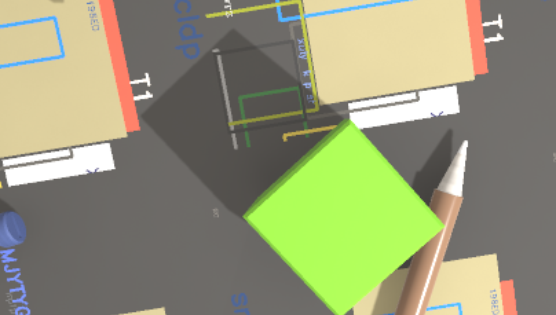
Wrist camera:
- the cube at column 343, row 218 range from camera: 8.1 inches.
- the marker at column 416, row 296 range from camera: 9.6 inches.
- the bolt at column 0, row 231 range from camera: 10.0 inches.
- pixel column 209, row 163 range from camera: 10.3 inches.
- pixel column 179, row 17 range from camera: 10.1 inches.
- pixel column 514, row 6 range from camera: 9.7 inches.
